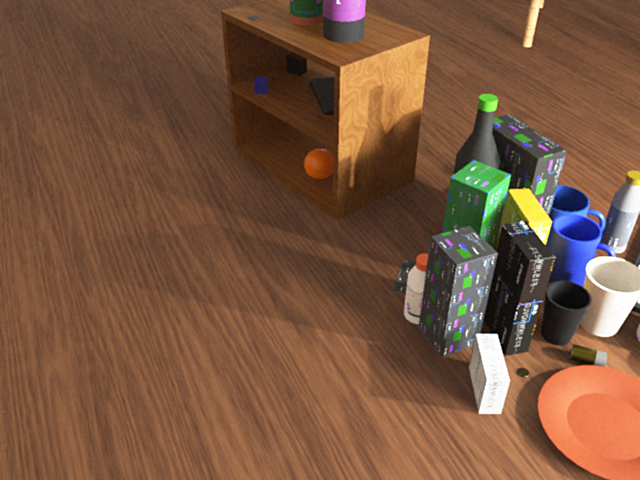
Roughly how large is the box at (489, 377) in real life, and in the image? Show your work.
Actual size ≈ 11.5 cm
Opposite edges: (480, 334), (497, 413)
Size in the image = √((497 - 480)² + (413 - 334)²) = 81 px
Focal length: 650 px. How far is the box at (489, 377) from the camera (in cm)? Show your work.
Depth = focal length × actual size / size in the image = 650 × 11.5 / 81 = 92.3 cm
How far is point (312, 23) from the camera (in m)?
1.27
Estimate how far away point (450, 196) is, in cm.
107.9
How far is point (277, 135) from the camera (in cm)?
156.0
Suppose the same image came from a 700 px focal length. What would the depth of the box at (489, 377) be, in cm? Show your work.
Depth = focal length × actual size / size in the image = 700 × 11.5 / 81 = 99.4 cm
